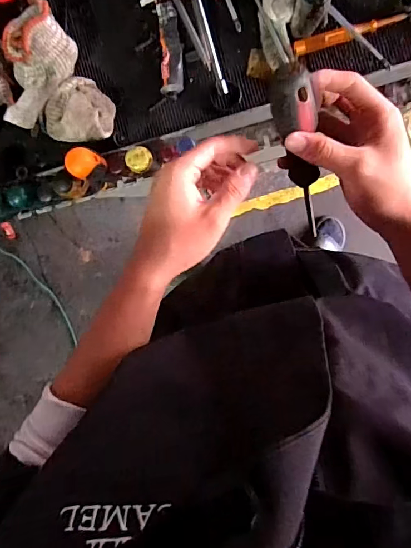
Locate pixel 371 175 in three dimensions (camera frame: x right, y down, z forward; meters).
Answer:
(0.128, -0.077, 0.322)

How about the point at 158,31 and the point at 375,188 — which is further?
the point at 158,31

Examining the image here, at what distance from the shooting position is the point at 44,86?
41.2cm

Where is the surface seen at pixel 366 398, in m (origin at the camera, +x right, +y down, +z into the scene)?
(0.083, 0.063, 0.223)

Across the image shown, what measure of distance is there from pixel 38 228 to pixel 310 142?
1.360 meters

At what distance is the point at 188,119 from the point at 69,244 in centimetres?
117.9

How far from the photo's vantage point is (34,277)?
1.557 meters

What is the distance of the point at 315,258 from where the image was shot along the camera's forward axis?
44.1cm

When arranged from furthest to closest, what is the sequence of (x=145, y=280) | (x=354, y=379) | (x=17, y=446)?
1. (x=17, y=446)
2. (x=145, y=280)
3. (x=354, y=379)

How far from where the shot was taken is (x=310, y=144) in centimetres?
32.3

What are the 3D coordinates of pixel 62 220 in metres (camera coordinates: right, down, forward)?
(-0.510, -0.194, 1.489)

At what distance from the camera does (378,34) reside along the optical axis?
0.403 m

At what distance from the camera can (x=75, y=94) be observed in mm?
427

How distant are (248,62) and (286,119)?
15.5 cm

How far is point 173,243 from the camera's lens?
0.337 m

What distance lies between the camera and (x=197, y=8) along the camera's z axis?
1.343ft

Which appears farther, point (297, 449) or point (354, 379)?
point (354, 379)

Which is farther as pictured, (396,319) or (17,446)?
(17,446)

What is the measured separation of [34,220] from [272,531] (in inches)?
59.15

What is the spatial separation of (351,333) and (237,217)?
1.159m

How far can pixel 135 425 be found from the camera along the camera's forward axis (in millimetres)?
254

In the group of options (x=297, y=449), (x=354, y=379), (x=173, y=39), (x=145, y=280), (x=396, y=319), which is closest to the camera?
(x=297, y=449)
